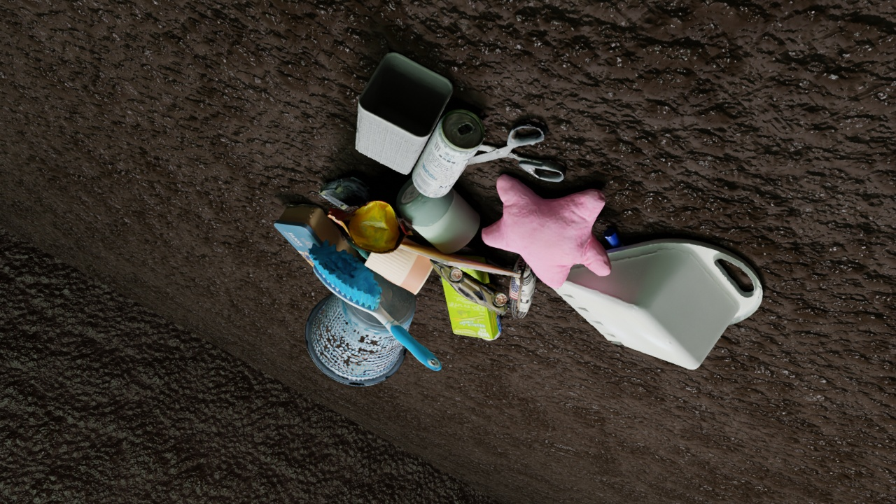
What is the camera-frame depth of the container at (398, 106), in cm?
78.5
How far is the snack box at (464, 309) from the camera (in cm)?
114.0
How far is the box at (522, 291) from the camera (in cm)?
105.8
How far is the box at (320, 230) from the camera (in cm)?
123.9
